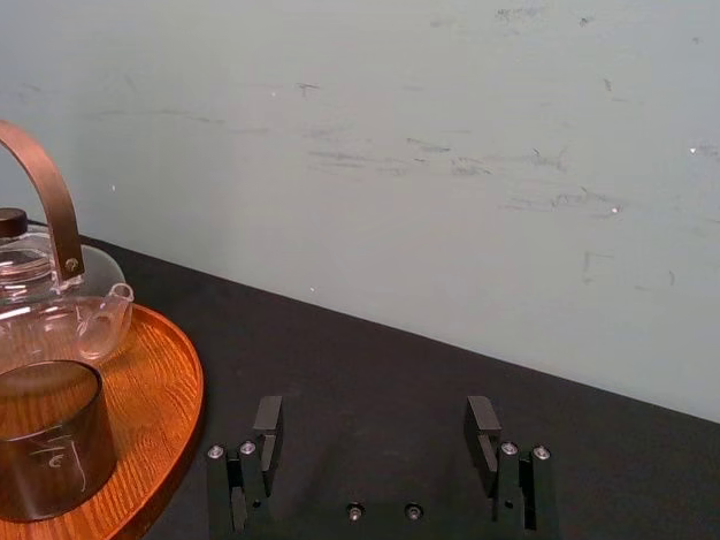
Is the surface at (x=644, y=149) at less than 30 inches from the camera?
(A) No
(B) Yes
B
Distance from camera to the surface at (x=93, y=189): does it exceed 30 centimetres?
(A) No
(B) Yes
B
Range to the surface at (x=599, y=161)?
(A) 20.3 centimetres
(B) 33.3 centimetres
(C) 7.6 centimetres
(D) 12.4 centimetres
B
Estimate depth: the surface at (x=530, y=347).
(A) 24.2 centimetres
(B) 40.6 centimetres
B
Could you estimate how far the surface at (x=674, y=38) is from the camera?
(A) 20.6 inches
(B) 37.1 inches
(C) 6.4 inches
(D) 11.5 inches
D
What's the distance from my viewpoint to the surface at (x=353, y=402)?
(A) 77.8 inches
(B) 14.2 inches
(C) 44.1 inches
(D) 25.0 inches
B
